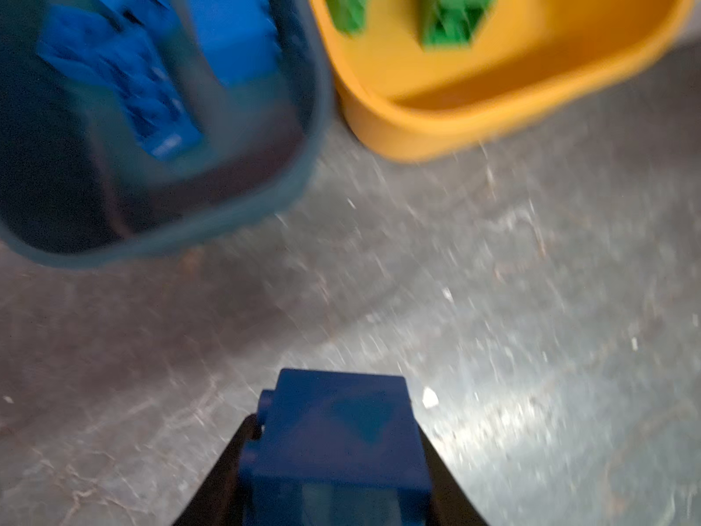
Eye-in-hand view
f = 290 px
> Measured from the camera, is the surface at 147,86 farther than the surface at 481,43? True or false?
false
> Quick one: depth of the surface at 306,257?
approx. 7.4 inches
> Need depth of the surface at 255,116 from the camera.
approx. 7.4 inches
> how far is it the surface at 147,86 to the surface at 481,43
approx. 8.3 inches
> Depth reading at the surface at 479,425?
approx. 7.2 inches
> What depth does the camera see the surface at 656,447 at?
approx. 7.4 inches
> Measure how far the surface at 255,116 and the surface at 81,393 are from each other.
approx. 7.8 inches
